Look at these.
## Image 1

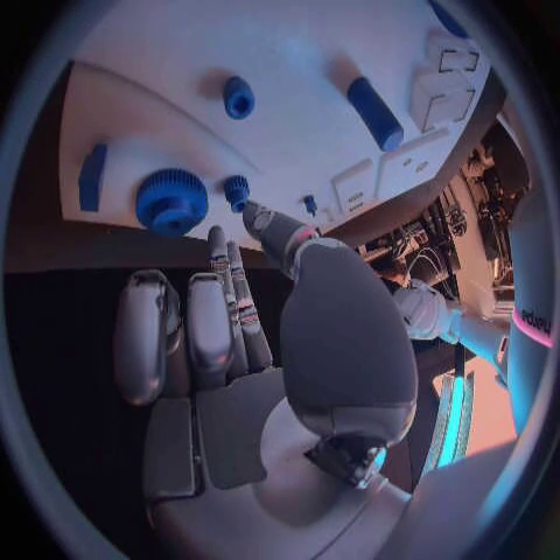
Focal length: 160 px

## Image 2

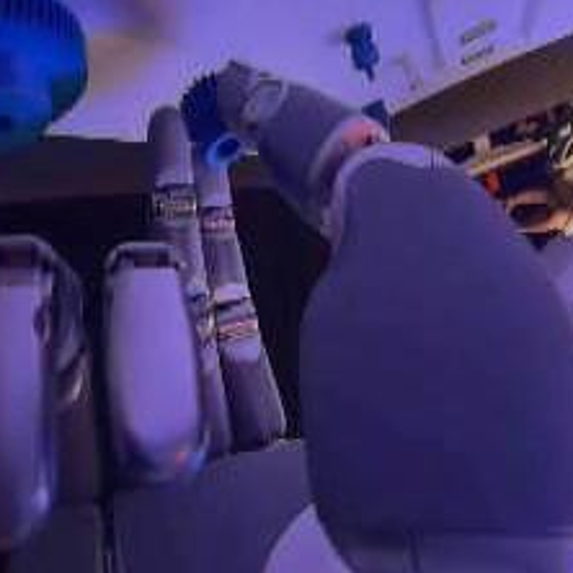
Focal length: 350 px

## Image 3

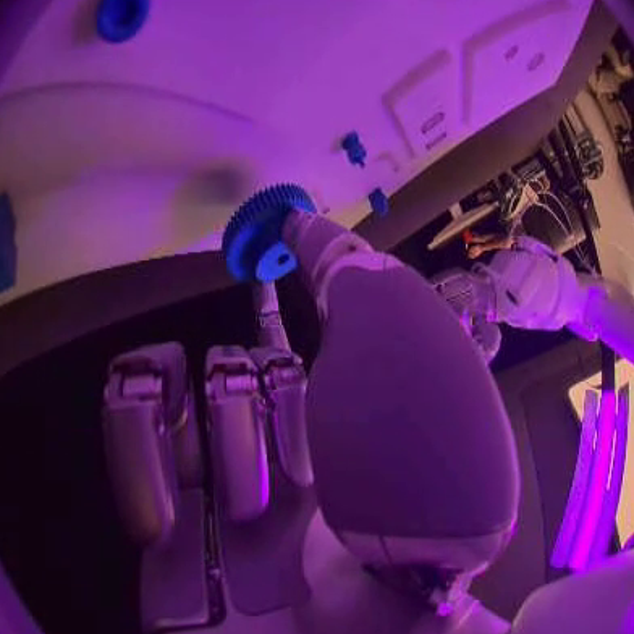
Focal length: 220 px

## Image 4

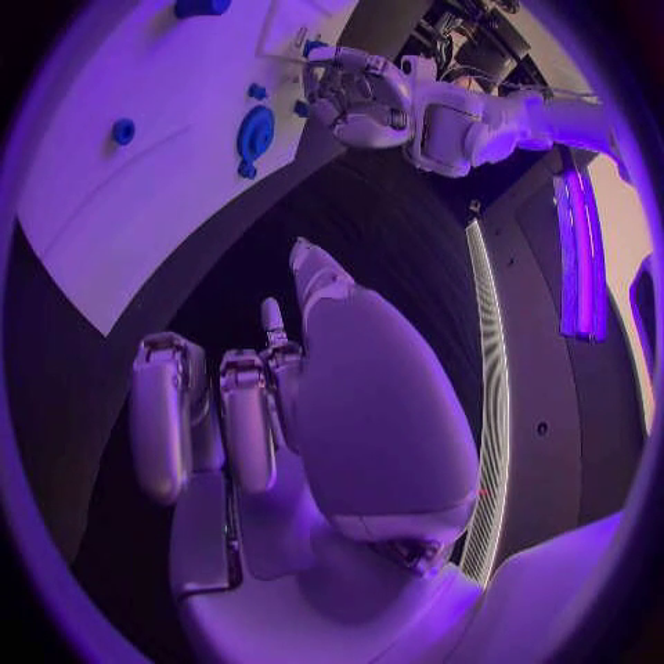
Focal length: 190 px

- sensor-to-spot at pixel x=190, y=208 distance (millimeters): 162
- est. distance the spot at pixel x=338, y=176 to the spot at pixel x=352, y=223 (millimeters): 394
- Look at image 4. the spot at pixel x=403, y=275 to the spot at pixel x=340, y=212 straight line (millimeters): 489
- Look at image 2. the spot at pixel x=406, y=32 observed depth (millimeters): 161
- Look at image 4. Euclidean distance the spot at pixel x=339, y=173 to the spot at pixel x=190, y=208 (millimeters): 1321
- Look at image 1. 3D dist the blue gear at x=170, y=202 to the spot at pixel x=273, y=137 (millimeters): 86
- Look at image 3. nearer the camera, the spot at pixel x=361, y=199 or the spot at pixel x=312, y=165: spot at pixel x=312, y=165
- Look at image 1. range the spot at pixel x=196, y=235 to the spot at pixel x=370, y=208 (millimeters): 314
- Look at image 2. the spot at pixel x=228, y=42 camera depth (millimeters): 131
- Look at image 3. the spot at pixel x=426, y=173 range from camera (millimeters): 261
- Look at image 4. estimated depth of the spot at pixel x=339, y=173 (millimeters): 1174
